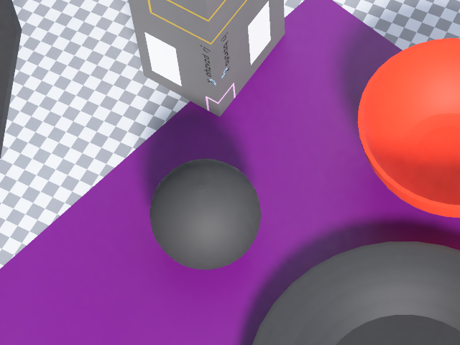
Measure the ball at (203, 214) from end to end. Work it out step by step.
Actual size ≈ 6.5 cm
Edge pixels: (149, 214), (260, 214)
Apparent size = 260 - 149 = 111 px
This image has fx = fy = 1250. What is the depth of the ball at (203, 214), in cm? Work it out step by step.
Depth = focal length · actual size / apparent size = 1250 · 6.5 / 111 = 73.2 cm
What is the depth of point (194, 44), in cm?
76.6
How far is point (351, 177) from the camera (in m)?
0.80
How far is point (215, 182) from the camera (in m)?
0.72
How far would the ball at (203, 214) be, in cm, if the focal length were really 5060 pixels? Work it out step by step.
Depth = focal length · actual size / apparent size = 5060 · 6.5 / 111 = 296.3 cm
